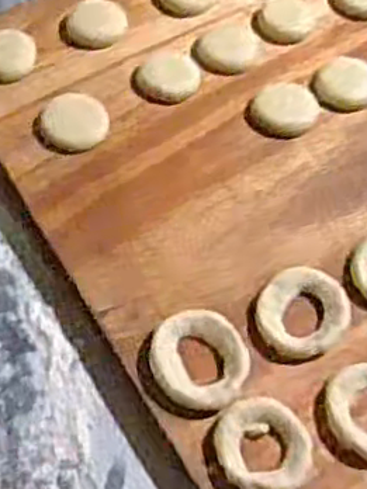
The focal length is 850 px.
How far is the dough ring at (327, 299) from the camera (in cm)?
60.9
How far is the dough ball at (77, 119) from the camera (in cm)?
69.9
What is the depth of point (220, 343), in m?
0.591
